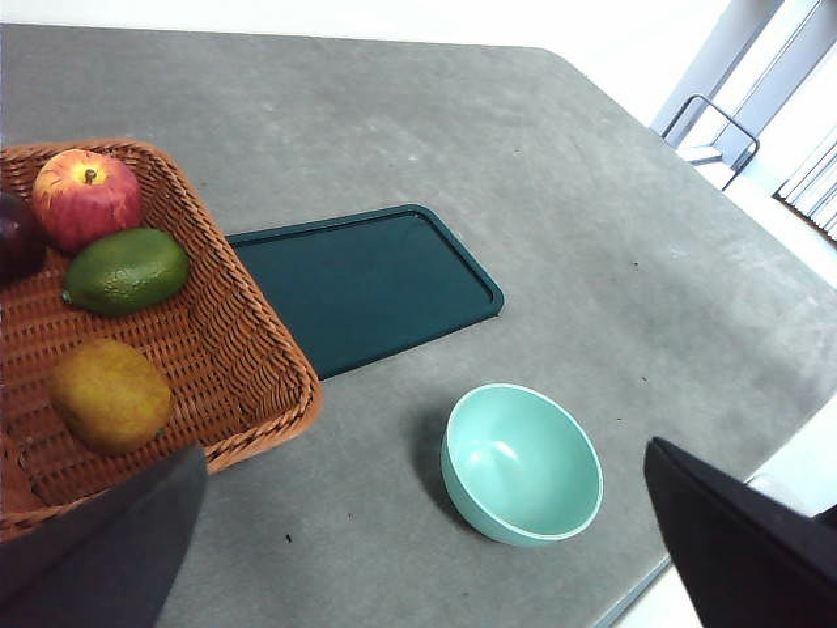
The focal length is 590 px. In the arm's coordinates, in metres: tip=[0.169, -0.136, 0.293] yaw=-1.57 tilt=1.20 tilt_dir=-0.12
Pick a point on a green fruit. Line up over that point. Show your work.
Green fruit: pixel (132, 268)
Spot straight below the gripper: below the picture
Offset right in the picture ≈ -0.147 m
Offset up in the picture ≈ 0.247 m
Picture right, in the arm's axes = (cos(yaw), sin(yaw)) = (cos(-1.57), sin(-1.57)) = (0.001, -1.000)
Picture up, in the arm's axes = (-sin(yaw), cos(yaw)) = (1.000, 0.001)
Move = offset right · picture right + offset up · picture up = -0.147 · (0.001, -1.000) + 0.247 · (1.000, 0.001) = (0.247, 0.147) m
Target = tip + move = (0.169, -0.136) + (0.247, 0.147) = (0.416, 0.011) m
Distance to move = √(0.247² + 0.147²) = 0.287 m
Lined up already (within 0.02 m)? 0.287 ≥ 0.02, so no
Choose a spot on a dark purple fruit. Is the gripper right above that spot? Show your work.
Dark purple fruit: pixel (21, 234)
Spot straight below the gripper: below the picture
Offset right in the picture ≈ -0.218 m
Offset up in the picture ≈ 0.253 m
Picture right, in the arm's axes = (cos(yaw), sin(yaw)) = (cos(-1.57), sin(-1.57)) = (0.001, -1.000)
Picture up, in the arm's axes = (-sin(yaw), cos(yaw)) = (1.000, 0.001)
Move = offset right · picture right + offset up · picture up = -0.218 · (0.001, -1.000) + 0.253 · (1.000, 0.001) = (0.253, 0.218) m
Target = tip + move = (0.169, -0.136) + (0.253, 0.218) = (0.422, 0.082) m
Distance to move = √(0.253² + 0.218²) = 0.334 m
Lined up (within 0.02 m)? 0.334 ≥ 0.02, so no
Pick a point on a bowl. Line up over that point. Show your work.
Bowl: pixel (521, 470)
Spot straight below the gripper: below the picture
Offset right in the picture ≈ 0.163 m
Offset up in the picture ≈ 0.194 m
Picture right, in the arm's axes = (cos(yaw), sin(yaw)) = (cos(-1.57), sin(-1.57)) = (0.001, -1.000)
Picture up, in the arm's axes = (-sin(yaw), cos(yaw)) = (1.000, 0.001)
Move = offset right · picture right + offset up · picture up = 0.163 · (0.001, -1.000) + 0.194 · (1.000, 0.001) = (0.194, -0.163) m
Target = tip + move = (0.169, -0.136) + (0.194, -0.163) = (0.363, -0.299) m
Distance to move = √(0.194² + (-0.163)²) = 0.253 m
Lined up already (within 0.02 m)? 0.253 ≥ 0.02, so no
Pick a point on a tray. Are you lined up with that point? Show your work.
Tray: pixel (364, 287)
Spot straight below the gripper: below the picture
Offset right in the picture ≈ 0.018 m
Offset up in the picture ≈ 0.351 m
Picture right, in the arm's axes = (cos(yaw), sin(yaw)) = (cos(-1.57), sin(-1.57)) = (0.001, -1.000)
Picture up, in the arm's axes = (-sin(yaw), cos(yaw)) = (1.000, 0.001)
Move = offset right · picture right + offset up · picture up = 0.018 · (0.001, -1.000) + 0.351 · (1.000, 0.001) = (0.351, -0.018) m
Target = tip + move = (0.169, -0.136) + (0.351, -0.018) = (0.520, -0.154) m
Distance to move = √(0.351² + (-0.018)²) = 0.351 m
Lined up (within 0.02 m)? 0.351 ≥ 0.02, so no
